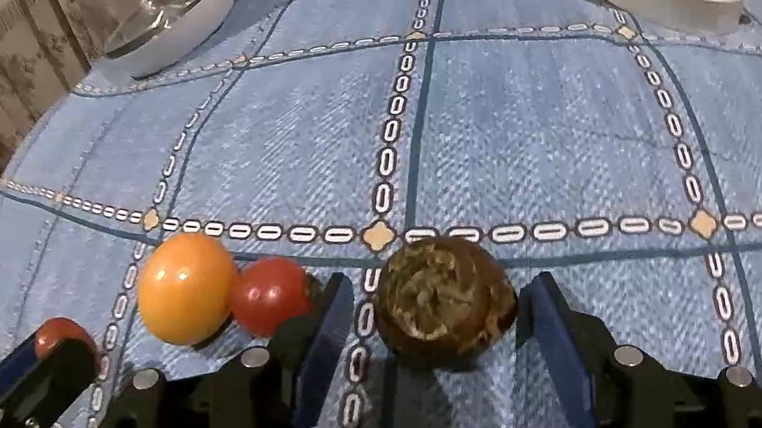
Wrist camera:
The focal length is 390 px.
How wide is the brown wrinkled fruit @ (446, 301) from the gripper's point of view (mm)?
about 41 mm
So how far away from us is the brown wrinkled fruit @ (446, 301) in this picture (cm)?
about 10.5 cm
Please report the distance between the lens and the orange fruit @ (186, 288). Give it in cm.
about 10.9 cm
